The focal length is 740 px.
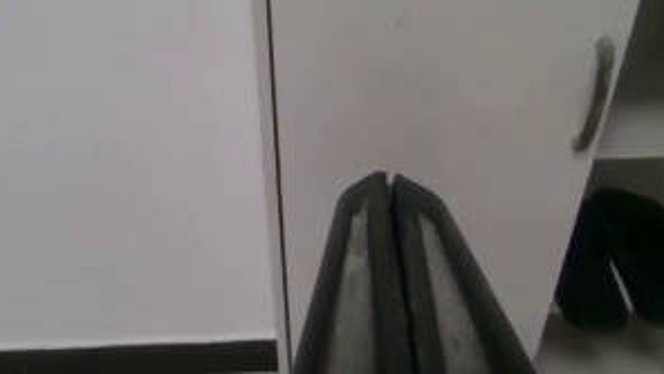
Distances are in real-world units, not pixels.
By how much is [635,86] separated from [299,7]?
0.422m

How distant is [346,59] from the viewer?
19.91 inches

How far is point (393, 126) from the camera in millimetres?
544

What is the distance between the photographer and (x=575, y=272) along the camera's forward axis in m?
0.824

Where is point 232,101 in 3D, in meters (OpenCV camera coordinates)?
(-0.115, -0.097, 0.858)

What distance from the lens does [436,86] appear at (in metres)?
0.527

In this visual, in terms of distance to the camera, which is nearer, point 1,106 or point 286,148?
point 286,148

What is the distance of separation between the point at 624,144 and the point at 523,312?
0.179 m

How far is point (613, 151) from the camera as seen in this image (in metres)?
0.650

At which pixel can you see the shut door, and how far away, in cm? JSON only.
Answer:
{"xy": [434, 66], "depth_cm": 51.6}

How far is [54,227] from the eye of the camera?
96.0cm

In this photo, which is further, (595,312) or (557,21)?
(595,312)

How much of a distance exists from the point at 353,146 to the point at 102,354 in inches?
28.49

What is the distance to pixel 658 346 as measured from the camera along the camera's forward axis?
1.000 metres

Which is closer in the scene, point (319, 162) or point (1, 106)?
point (319, 162)

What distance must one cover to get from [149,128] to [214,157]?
8.5cm

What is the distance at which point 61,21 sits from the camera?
78.6 cm

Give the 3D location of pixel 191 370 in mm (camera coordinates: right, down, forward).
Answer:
(-221, 290, 1142)
